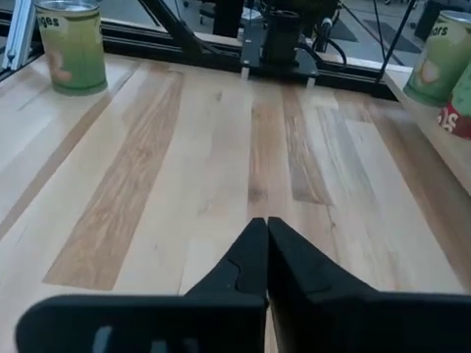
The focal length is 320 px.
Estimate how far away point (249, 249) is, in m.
0.078
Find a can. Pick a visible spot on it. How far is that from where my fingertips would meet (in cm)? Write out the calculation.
Where the fingertips would meet: at (262, 233), depth ≈ 10.9 cm
Can: at (68, 18), depth ≈ 34.3 cm
Ahead = object depth − fingertip depth = 34.3 − 10.9 = 23.4 cm
Right of the fingertips ≈ -18.8 cm
Down from the fingertips ≈ -19.3 cm
Straight-line distance = √(ahead² + right² + down²) = √(23.4² + (-18.8)² + (-19.3)²) = 35.7 cm
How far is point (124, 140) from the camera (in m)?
0.345
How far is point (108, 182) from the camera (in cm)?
29.2
